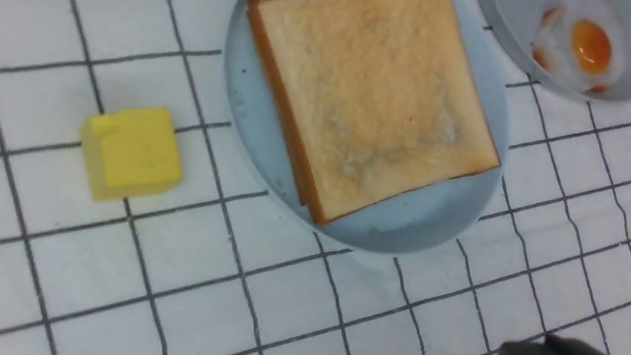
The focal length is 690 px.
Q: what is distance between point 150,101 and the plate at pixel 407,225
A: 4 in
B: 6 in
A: B
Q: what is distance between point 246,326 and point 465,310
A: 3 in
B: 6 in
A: B
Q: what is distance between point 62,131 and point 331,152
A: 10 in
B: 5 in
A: B
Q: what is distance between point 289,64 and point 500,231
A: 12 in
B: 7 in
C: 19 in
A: B
